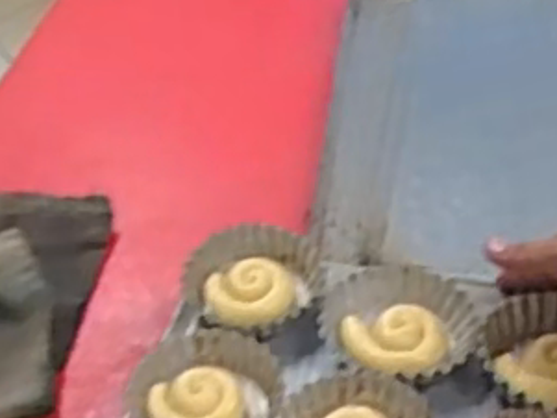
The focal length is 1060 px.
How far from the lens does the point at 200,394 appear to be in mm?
669

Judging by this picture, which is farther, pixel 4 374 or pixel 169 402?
pixel 4 374

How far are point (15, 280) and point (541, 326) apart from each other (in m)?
0.41

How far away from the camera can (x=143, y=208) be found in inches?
37.71

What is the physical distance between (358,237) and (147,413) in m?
0.28

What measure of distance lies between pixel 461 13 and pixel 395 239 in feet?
1.15

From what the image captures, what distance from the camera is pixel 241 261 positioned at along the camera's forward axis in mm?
773

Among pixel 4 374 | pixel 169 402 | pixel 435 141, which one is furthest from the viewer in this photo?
pixel 435 141

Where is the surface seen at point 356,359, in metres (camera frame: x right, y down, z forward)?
(0.051, 0.100, 0.694)

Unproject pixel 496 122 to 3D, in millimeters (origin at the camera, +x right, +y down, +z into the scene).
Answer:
(199, -78, 977)

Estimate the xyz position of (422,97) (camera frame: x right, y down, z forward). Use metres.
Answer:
(0.136, -0.105, 1.009)

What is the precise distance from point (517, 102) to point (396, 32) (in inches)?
6.50

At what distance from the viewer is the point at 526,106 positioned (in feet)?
3.24

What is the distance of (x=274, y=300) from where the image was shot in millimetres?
750

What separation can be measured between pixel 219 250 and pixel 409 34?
1.386ft

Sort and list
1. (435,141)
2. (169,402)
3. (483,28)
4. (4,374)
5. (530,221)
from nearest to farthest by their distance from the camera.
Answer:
(169,402)
(4,374)
(530,221)
(435,141)
(483,28)

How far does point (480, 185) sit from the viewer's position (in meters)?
0.91

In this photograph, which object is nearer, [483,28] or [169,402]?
[169,402]

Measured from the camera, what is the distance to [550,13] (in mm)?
1087

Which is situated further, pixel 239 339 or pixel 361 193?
pixel 361 193

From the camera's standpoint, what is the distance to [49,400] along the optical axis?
75.6 cm

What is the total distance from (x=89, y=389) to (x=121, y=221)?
195mm

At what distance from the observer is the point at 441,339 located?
0.70 m
